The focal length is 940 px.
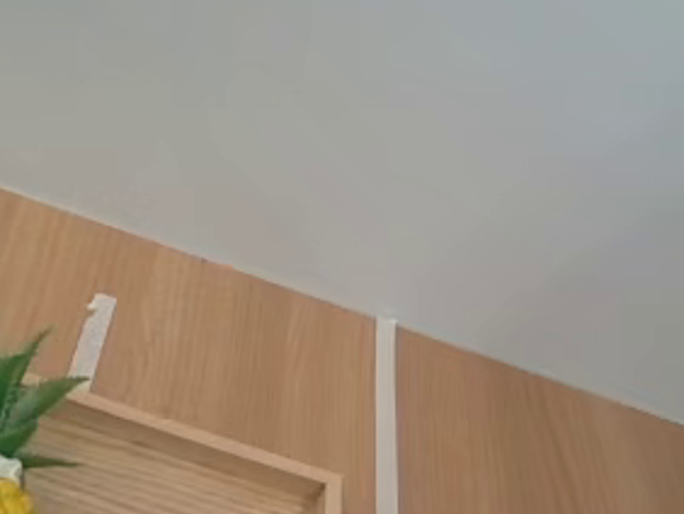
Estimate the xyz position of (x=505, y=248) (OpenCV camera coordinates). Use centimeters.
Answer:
(9.1, -0.3, 54.7)

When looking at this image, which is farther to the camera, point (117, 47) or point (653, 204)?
point (653, 204)

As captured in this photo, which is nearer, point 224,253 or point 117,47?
point 117,47

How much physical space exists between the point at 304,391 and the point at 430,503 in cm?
8.8

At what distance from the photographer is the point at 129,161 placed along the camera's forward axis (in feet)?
1.69

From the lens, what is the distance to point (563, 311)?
0.57m

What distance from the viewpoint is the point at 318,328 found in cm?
54.3

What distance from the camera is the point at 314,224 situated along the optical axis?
53.8cm

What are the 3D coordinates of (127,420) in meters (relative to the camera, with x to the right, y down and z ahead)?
(-0.095, 0.072, 0.406)

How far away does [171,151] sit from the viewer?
0.51 meters

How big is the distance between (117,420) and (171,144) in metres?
0.17

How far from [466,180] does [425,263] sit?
0.184 feet

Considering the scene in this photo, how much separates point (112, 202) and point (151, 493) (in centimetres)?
19.3

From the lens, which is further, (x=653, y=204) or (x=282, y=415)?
(x=653, y=204)

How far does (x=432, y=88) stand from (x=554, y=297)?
0.15 m

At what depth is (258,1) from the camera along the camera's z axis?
0.47 metres

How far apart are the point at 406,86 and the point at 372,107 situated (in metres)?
0.02

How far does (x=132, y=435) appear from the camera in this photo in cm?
41.1

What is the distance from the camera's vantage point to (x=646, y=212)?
1.749 feet

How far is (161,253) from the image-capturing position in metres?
0.54

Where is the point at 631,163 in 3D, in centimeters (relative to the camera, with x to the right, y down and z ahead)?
(14.9, -4.6, 51.7)
